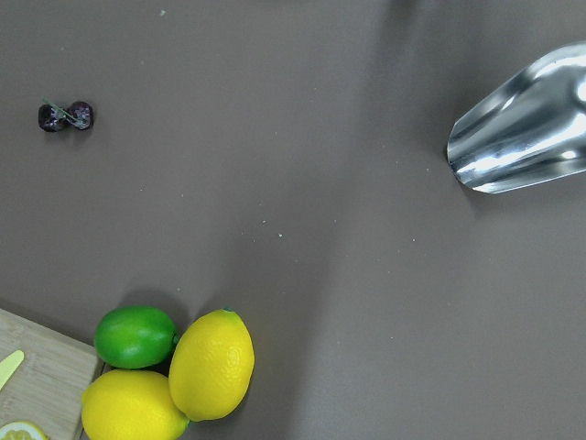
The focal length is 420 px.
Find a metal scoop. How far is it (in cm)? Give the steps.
Location: (522, 137)
Edges: (511, 78), (537, 183)
Size in pixels = sqrt((537 - 511)^2 + (183 - 78)^2) = 108 px
Actual size ≈ 8.9 cm
Depth = focal length * actual size / size in pixels = 420 * 8.9 / 108 = 34.6 cm
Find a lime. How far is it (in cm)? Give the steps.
Location: (135, 336)
Edges: (94, 337), (178, 337)
Size in pixels = 178 - 94 = 84 px
Actual size ≈ 6.8 cm
Depth = focal length * actual size / size in pixels = 420 * 6.8 / 84 = 34.0 cm
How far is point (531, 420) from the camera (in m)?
0.353
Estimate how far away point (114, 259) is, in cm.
40.5
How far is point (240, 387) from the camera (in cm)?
34.0
